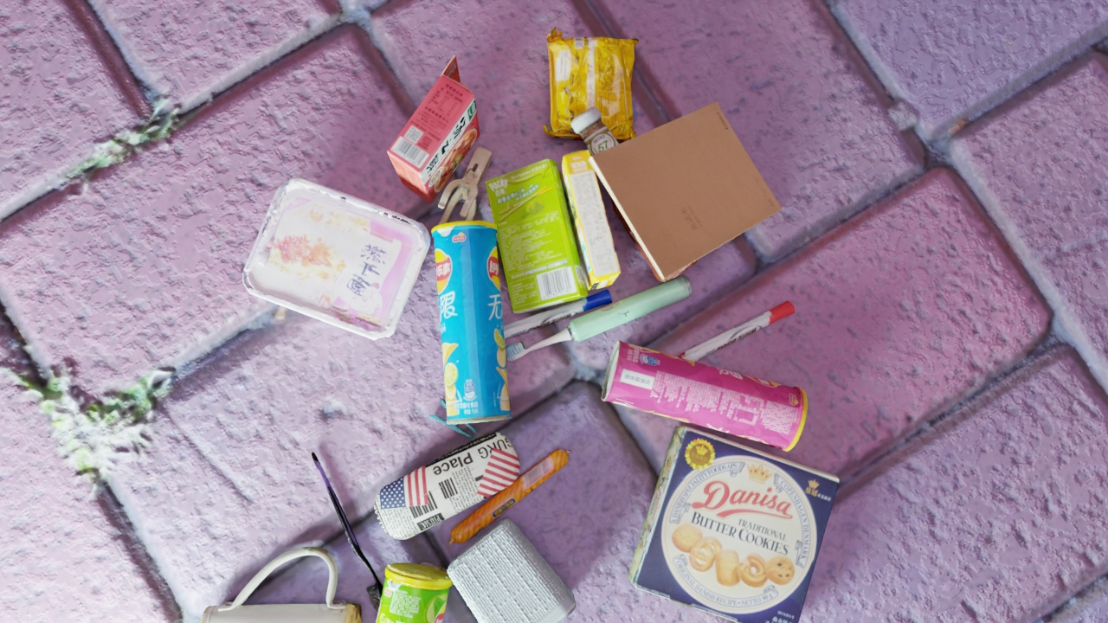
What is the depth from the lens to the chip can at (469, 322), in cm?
85.0
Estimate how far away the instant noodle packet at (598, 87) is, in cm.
91.5
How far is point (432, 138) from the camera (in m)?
0.842
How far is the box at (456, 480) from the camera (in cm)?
86.0
